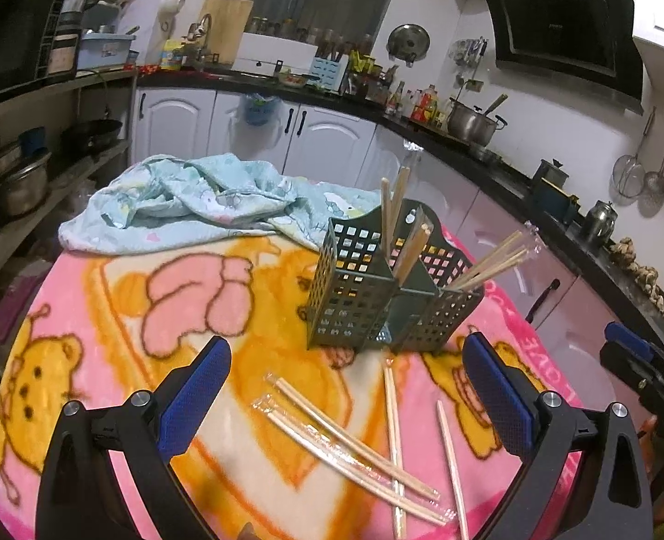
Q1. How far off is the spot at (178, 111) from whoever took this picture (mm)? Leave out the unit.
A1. 1059

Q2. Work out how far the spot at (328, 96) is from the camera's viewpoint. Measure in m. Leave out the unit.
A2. 1.392

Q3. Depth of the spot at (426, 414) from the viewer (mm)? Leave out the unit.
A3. 269

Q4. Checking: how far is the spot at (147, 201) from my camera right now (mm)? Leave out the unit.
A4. 375

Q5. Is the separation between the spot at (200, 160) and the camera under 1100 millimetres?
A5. Yes.

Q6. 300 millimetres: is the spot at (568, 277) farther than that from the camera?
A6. Yes.

